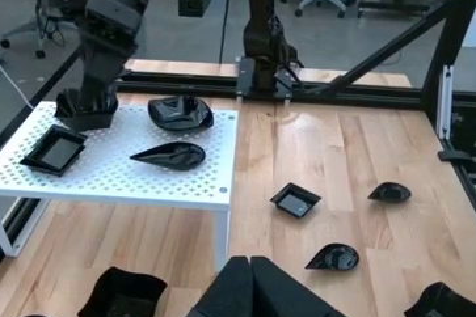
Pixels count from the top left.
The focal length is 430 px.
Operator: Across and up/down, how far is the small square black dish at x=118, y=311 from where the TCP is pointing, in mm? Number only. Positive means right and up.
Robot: -128, -245
